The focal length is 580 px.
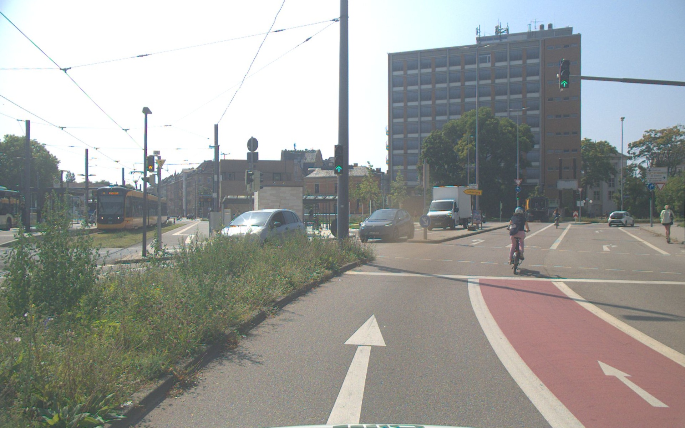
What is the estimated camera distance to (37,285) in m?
6.07

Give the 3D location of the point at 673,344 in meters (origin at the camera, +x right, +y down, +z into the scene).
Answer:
(3.89, 1.53, 6.91)

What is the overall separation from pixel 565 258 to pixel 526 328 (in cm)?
1240

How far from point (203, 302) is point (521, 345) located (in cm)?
365

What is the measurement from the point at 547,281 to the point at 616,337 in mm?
5881

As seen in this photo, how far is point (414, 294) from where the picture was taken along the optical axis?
10.7 m

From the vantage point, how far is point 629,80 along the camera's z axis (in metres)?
17.7

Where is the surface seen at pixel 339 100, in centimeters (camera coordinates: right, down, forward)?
(-25, -313, 1711)

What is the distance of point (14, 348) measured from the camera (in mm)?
3986

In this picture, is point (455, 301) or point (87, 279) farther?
point (455, 301)

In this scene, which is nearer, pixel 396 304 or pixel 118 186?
pixel 396 304

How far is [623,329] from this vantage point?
774 centimetres

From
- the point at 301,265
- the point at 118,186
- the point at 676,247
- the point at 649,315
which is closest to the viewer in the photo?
the point at 649,315

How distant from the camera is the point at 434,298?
1007 centimetres

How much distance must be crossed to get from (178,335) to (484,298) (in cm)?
616

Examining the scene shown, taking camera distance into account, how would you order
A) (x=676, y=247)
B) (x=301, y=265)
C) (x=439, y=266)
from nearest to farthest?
(x=301, y=265) → (x=439, y=266) → (x=676, y=247)

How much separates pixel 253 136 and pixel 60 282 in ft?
63.7

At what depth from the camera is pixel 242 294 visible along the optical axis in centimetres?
773

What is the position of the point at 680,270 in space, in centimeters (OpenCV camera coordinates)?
(914, 157, 1585)

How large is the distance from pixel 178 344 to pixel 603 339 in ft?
16.6

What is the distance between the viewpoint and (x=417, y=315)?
27.7 ft

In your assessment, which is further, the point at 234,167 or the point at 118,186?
the point at 234,167

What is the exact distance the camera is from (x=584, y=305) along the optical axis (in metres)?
9.66
